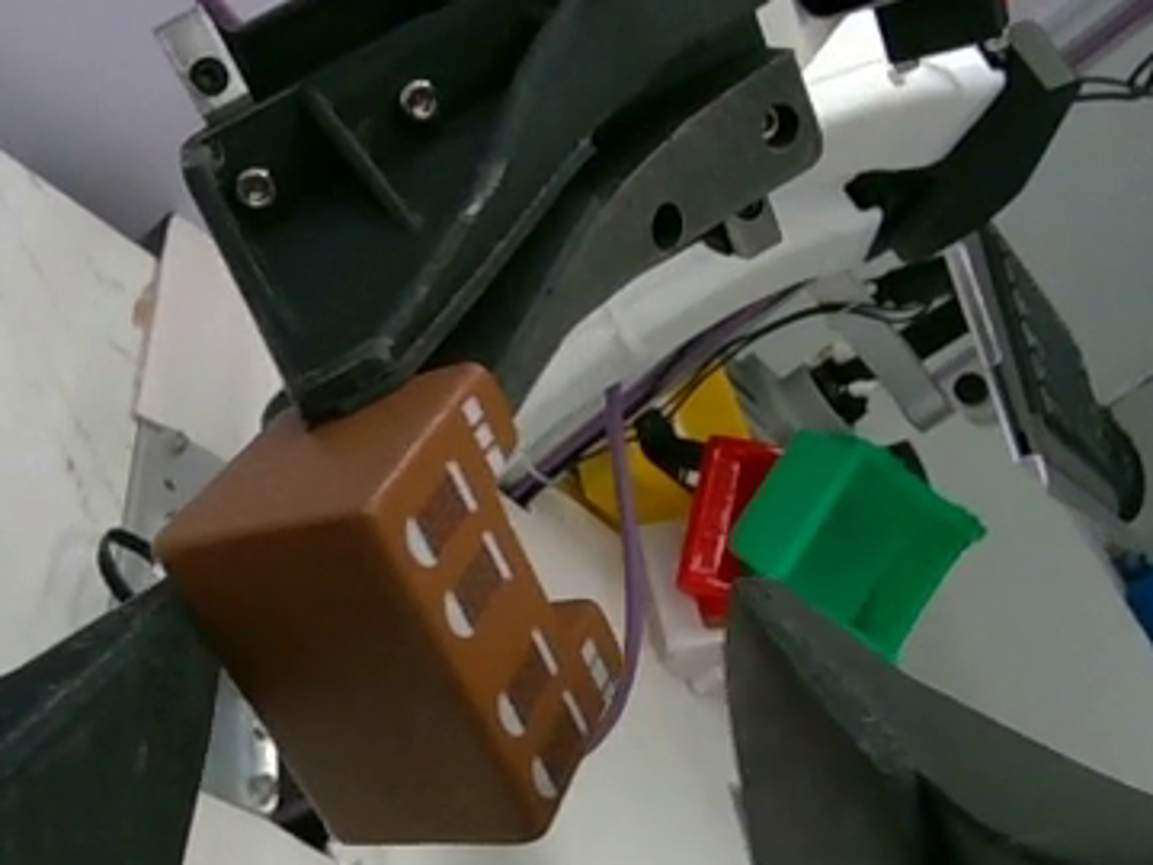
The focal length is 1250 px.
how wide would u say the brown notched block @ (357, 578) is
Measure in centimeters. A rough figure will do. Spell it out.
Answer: Four centimetres
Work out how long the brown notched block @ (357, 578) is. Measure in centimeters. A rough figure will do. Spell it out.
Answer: Five centimetres
